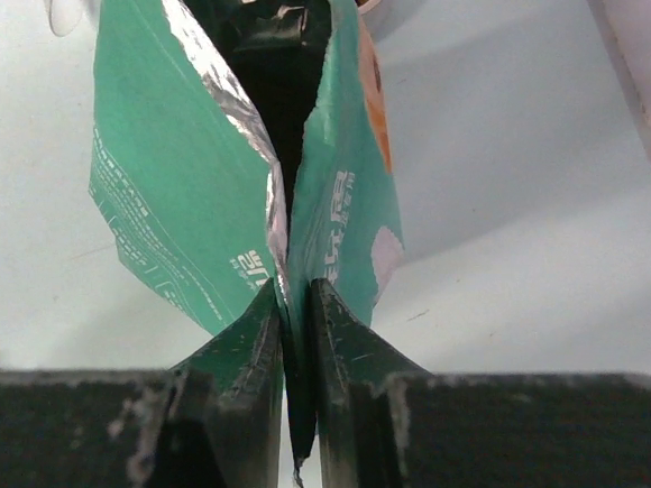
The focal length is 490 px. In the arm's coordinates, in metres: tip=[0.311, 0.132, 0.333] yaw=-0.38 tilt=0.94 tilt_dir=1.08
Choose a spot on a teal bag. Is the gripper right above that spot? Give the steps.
Teal bag: pixel (244, 194)
Going straight down, the gripper lands at: (253, 264)
Offset right in the image ≈ -0.017 m
Offset up in the image ≈ 0.027 m
Image right, in the arm's axes = (cos(yaw), sin(yaw)) = (cos(-0.38), sin(-0.38)) = (0.929, -0.371)
Image up, in the arm's axes = (-sin(yaw), cos(yaw)) = (0.371, 0.929)
Move = offset right * image right + offset up * image up = -0.017 * (0.929, -0.371) + 0.027 * (0.371, 0.929) = (-0.006, 0.031) m
Target = tip + move = (0.311, 0.132) + (-0.006, 0.031) = (0.305, 0.163) m
Distance to move = sqrt((-0.006)^2 + 0.031^2) = 0.032 m
Lined up (within 0.02 m)? 0.032 >= 0.02, so no
